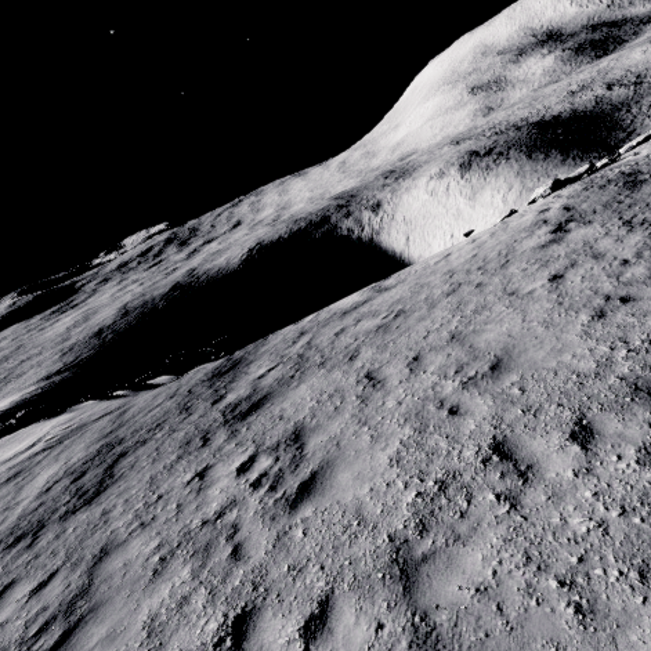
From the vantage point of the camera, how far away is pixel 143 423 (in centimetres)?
1316

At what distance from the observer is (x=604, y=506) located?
474cm

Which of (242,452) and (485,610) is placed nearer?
(485,610)

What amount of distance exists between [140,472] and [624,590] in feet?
31.2

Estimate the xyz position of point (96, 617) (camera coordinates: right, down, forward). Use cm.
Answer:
(-343, 436, 624)

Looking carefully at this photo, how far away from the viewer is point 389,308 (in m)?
13.5

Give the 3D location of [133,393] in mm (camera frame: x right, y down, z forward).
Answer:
(-8751, 3150, 19740)

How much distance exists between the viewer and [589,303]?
29.2ft

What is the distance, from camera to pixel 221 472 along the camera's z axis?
28.4 feet

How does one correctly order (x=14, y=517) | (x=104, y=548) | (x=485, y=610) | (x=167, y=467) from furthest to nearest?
(x=14, y=517), (x=167, y=467), (x=104, y=548), (x=485, y=610)

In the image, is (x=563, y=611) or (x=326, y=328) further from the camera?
(x=326, y=328)

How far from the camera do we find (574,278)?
1024 cm

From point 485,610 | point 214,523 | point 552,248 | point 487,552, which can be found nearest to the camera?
point 485,610

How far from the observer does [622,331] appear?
761cm

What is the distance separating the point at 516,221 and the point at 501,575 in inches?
618

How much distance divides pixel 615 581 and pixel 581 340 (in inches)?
185

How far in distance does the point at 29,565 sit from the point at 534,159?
8530 centimetres

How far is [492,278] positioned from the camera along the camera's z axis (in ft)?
40.5

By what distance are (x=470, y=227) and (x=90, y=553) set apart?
76531 mm

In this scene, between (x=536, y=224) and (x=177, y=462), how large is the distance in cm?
1343

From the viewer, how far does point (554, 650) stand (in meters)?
3.67

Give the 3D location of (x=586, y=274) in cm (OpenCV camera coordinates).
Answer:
(586, -110, 1017)

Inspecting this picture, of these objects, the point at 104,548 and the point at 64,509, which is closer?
the point at 104,548
